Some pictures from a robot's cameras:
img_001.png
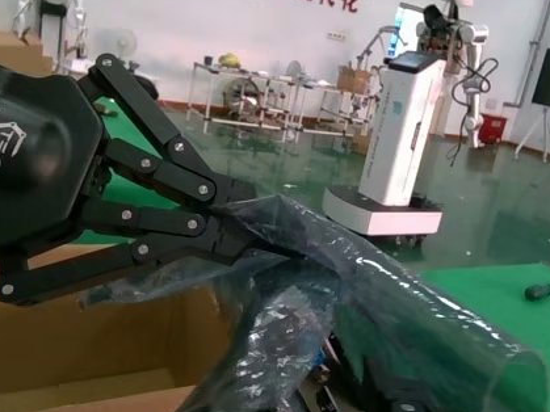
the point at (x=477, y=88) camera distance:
2.9 m.
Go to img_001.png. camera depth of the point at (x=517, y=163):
6.9 m.
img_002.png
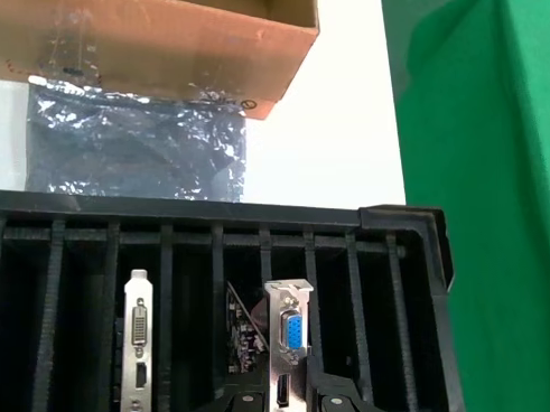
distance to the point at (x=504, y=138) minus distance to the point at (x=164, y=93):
0.3 m.
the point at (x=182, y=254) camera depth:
0.4 m.
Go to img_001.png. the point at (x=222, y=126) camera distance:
5.7 m.
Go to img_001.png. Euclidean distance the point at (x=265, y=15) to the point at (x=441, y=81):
3.3 m.
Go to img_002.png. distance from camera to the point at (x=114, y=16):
0.4 m.
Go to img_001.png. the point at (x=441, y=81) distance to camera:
3.0 m.
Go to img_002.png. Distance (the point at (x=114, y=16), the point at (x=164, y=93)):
0.1 m.
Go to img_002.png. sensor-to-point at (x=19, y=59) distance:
0.4 m.
